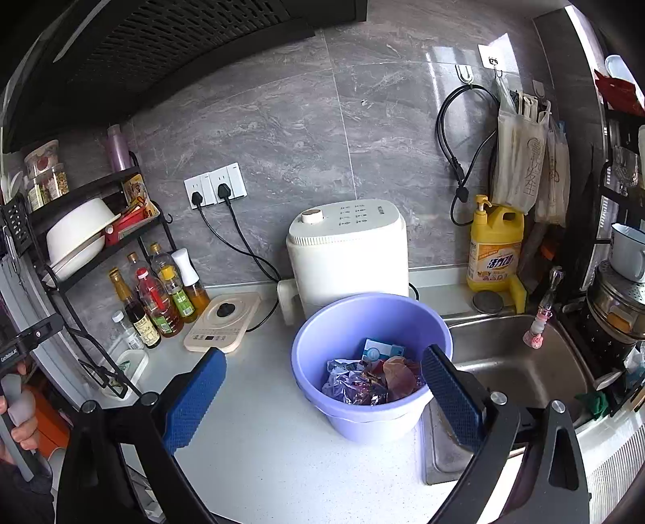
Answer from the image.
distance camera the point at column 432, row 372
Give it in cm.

9.2 centimeters.

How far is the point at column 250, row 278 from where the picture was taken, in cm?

69.7 centimeters.

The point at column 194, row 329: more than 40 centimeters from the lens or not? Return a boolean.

True

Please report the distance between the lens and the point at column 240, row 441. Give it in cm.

33.6 centimeters.

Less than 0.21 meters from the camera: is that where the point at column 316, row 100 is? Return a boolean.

False

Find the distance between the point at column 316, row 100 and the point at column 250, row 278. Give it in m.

0.505 meters.

